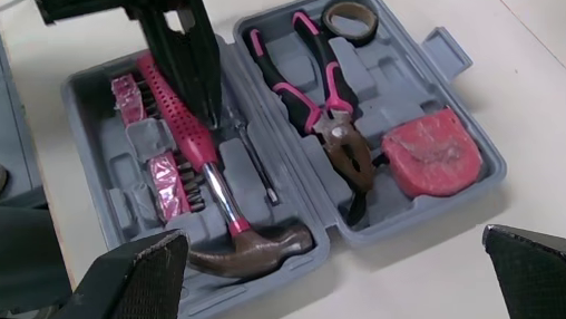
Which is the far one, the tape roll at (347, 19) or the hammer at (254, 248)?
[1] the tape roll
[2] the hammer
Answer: 1
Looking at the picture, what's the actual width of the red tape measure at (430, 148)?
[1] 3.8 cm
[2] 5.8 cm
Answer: 2
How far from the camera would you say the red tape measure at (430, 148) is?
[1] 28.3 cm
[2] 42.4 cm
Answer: 1
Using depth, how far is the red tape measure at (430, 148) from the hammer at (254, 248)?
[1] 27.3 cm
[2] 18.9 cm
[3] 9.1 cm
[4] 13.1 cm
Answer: 4
